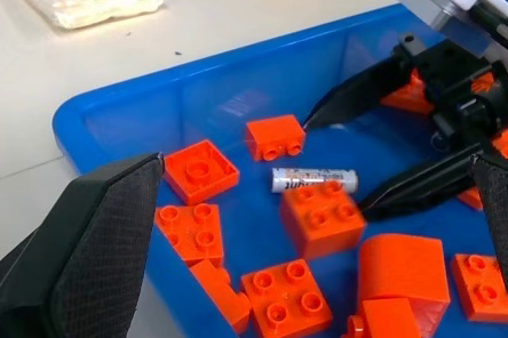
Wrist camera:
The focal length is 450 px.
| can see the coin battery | No |
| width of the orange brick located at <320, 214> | 3.3 cm |
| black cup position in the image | Can't see any black cup |
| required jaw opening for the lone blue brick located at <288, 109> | No lone blue brick in view |
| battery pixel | <311, 178> |
